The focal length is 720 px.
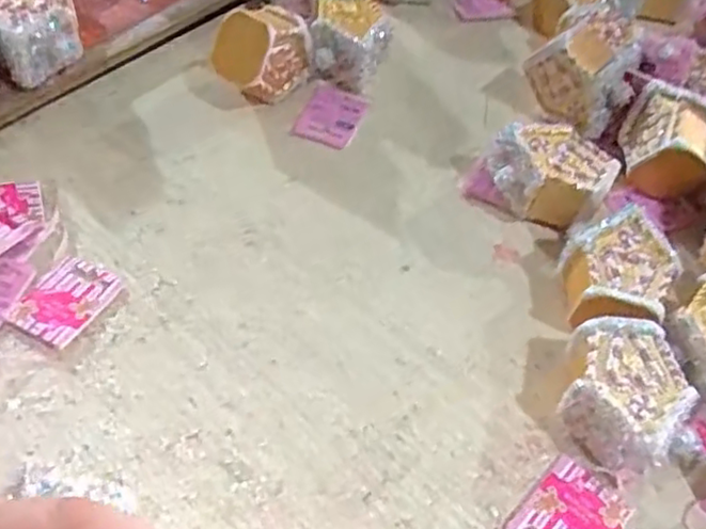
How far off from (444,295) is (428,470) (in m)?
0.12

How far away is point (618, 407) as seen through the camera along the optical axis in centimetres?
37.5

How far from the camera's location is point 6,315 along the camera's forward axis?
42.8cm

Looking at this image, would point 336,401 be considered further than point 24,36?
No

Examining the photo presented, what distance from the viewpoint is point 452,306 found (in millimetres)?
467

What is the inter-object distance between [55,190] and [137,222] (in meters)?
0.06

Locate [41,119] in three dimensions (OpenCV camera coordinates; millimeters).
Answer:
(-237, -110, 544)

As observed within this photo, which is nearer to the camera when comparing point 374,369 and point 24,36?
point 374,369

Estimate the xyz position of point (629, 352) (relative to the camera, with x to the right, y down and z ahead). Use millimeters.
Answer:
(154, 49, 401)

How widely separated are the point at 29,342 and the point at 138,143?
18.2 centimetres

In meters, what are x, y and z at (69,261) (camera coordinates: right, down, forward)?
(-0.182, -0.002, 0.461)

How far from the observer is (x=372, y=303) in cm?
46.2

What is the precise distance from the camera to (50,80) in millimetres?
549

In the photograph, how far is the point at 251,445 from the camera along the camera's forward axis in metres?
0.40

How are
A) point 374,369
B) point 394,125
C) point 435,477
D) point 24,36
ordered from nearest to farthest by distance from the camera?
point 435,477
point 374,369
point 24,36
point 394,125

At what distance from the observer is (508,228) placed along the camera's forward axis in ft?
1.68

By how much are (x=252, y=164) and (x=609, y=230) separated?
0.26 m

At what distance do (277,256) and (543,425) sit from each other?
7.83 inches

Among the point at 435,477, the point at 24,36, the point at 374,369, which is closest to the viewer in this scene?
the point at 435,477

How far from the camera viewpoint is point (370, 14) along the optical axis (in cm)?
60.8

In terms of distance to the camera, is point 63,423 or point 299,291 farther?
point 299,291

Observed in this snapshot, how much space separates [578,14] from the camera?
24.45 inches

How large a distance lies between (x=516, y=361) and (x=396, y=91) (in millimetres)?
272
